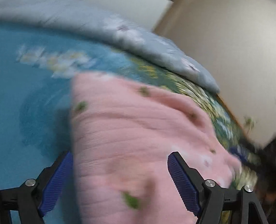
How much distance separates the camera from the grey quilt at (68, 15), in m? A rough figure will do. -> Approx. 0.44m
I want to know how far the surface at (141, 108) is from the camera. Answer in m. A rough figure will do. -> Approx. 0.18m
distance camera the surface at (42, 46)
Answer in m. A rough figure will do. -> Approx. 0.32m
